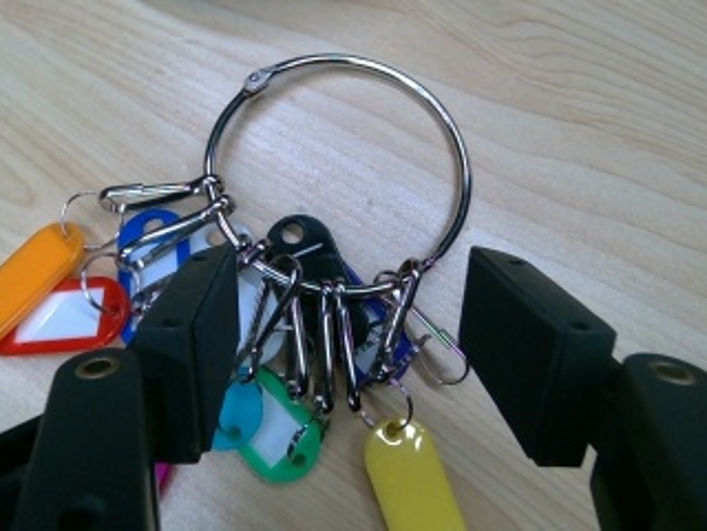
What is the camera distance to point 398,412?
0.146 meters

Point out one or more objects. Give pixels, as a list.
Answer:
- large metal key ring [345,167]

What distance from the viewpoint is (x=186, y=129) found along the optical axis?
0.158 meters

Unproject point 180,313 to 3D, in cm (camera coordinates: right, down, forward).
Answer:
(-2.7, 0.7, 7.3)

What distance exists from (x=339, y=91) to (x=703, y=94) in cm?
13.7

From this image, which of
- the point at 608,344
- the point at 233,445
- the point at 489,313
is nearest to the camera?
the point at 608,344

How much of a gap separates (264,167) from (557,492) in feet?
0.445

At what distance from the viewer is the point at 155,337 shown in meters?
0.068

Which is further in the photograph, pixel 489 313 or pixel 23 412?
pixel 23 412

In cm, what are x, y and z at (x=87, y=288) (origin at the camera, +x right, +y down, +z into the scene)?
(-7.6, 0.7, 13.0)

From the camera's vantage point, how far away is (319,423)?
0.137m

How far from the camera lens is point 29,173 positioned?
147 mm

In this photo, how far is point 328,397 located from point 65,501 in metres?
0.093

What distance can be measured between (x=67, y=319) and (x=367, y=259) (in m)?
0.091

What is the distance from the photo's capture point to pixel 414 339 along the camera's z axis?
0.150 meters

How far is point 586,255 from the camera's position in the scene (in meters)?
0.168

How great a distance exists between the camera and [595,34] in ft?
0.625

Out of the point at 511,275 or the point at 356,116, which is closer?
the point at 511,275
